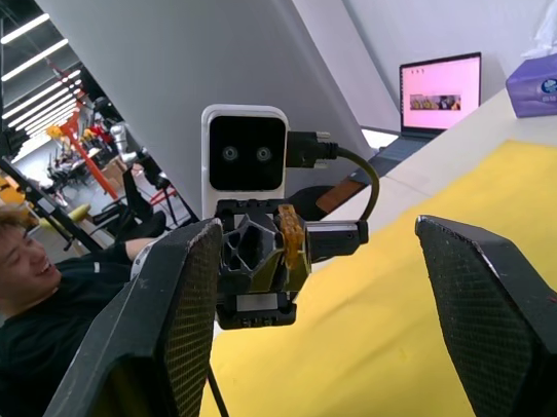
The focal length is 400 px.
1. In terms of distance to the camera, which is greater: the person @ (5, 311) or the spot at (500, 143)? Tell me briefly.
The farther one is the person @ (5, 311).
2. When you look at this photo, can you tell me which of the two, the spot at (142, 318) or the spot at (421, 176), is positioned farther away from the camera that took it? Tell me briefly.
The spot at (421, 176), it's more distant.
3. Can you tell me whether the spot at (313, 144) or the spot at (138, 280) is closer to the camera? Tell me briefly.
Going with the spot at (138, 280).
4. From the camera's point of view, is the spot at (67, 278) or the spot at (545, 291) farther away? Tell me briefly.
Probably the spot at (67, 278).
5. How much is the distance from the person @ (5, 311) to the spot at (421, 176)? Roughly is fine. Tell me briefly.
Just about 0.96 meters.
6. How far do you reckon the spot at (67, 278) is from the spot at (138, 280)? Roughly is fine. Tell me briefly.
The distance is about 1.10 meters.
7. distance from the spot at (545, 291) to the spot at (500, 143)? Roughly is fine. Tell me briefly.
I get 0.60 meters.
